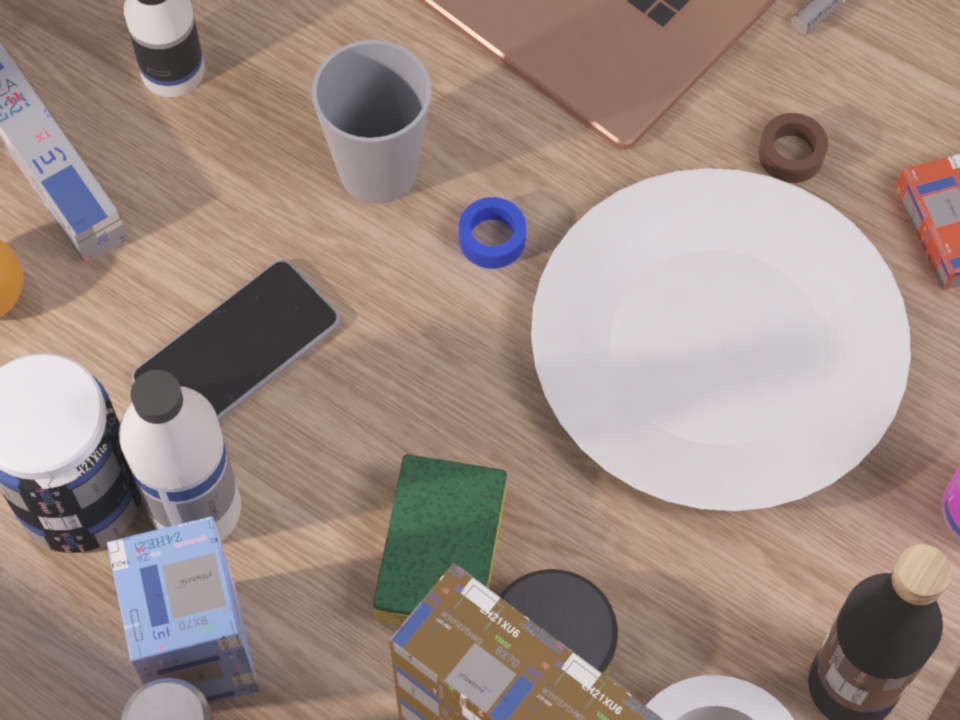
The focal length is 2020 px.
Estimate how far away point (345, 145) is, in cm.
139.8
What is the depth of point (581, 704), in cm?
104.0
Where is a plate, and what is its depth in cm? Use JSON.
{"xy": [721, 339], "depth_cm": 143.6}
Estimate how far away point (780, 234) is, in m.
1.463
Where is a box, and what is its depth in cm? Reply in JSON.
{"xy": [183, 609], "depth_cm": 122.1}
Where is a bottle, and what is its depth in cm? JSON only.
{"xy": [178, 454], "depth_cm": 124.0}
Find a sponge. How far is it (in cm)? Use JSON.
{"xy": [437, 530], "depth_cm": 134.4}
